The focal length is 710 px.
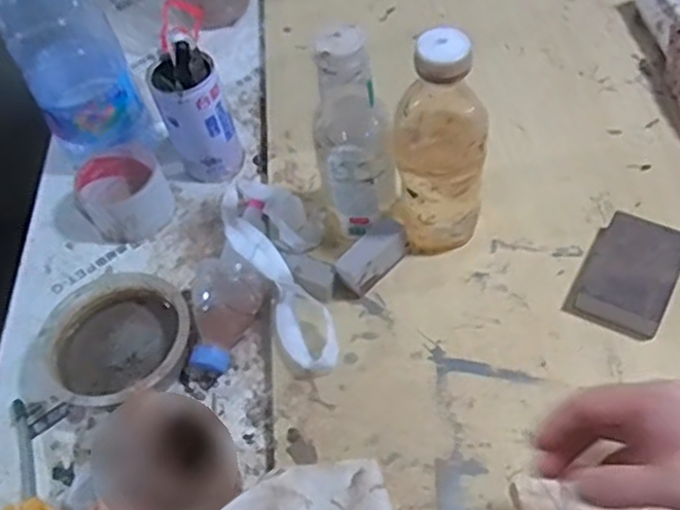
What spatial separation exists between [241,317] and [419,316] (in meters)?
0.152

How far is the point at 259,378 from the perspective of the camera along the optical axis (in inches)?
24.01

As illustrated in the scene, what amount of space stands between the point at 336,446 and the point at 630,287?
27.0 cm

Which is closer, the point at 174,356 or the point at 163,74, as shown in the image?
the point at 174,356

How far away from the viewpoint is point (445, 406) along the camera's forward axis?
1.815 feet

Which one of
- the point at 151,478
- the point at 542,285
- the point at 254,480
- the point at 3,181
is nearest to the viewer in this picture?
the point at 151,478

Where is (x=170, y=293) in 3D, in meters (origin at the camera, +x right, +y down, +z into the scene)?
(-0.149, 0.034, 0.637)

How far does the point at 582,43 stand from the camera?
80.8cm

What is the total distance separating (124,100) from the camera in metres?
0.749

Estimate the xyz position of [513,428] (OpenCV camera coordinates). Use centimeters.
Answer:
(13.4, 13.3, 53.6)

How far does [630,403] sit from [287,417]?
286 millimetres

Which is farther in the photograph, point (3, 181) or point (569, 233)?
point (3, 181)

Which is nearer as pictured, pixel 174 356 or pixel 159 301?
pixel 174 356

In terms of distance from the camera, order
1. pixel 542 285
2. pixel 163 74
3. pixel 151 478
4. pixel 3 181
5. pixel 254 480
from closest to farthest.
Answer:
pixel 151 478
pixel 254 480
pixel 542 285
pixel 163 74
pixel 3 181

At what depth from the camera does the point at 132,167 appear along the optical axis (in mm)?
762

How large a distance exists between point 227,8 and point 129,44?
13.2cm

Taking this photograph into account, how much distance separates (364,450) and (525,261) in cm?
22.4

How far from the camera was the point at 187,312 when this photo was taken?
2.029ft

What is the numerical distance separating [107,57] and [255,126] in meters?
0.168

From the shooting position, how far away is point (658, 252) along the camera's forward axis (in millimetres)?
590

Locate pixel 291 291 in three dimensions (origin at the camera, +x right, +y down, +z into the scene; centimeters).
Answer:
(-4.1, 3.2, 61.5)

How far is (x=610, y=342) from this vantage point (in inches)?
22.37

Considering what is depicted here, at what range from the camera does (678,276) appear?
1.912ft
